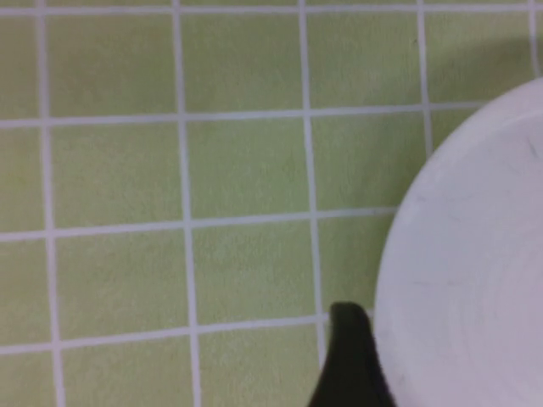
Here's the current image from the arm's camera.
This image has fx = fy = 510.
Question: Please report how much more distance separates the camera from the point at (181,137) than from the point at (380,393). Report lengths in centimetres. Return JSON.
Answer: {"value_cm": 12.8}

Question: Give an estimate of the distance between the point at (380,393) and the point at (534,159). Report lengths in centimetres. Return JSON.
Answer: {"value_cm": 18.1}

Question: What's the distance from my viewpoint to the point at (460,138) (centimetres)? Return JSON.
Answer: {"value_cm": 20.9}

Question: So how far away from us is the point at (120,377) in this picture (centimetres)? Return JSON.
Answer: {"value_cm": 19.8}

Question: In the actual world, the point at (105,385) is how far from the point at (460,138) (centimetres)? Return JSON.
Answer: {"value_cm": 16.9}

Question: How far is the point at (105,385) from where the picture was taken (centimetres)? Return JSON.
Answer: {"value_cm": 19.7}

